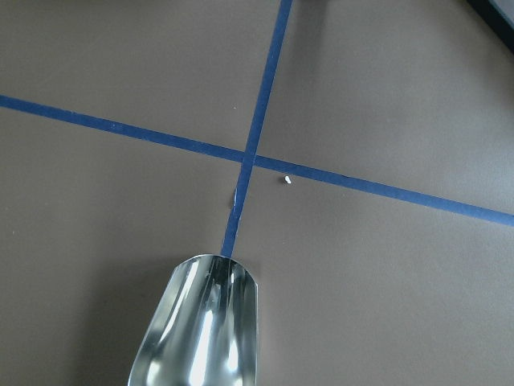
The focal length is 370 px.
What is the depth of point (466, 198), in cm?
33.5
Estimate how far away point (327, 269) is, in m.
0.329
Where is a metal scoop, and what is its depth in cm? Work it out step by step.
Position in the image: (201, 338)
Edges: (152, 320), (256, 320)
Size in pixels = 256 - 152 = 104 px
Real size ~ 8.6 cm
Depth = focal length * real size / size in pixels = 370 * 8.6 / 104 = 30.6 cm
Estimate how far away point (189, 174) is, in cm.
32.9
